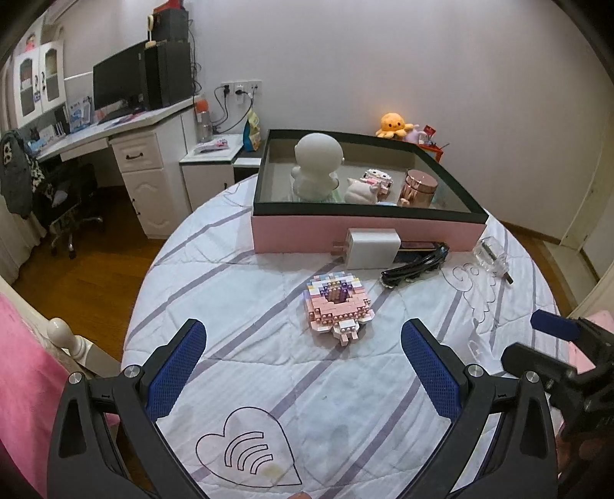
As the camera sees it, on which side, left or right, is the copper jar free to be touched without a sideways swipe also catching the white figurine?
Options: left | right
right

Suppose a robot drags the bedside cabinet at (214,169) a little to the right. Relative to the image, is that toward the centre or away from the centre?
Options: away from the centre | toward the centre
toward the centre

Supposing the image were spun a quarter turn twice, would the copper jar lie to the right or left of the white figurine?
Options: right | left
left

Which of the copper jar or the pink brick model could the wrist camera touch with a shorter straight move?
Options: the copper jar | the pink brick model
the pink brick model

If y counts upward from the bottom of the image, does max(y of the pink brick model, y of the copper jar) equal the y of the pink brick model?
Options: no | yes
no

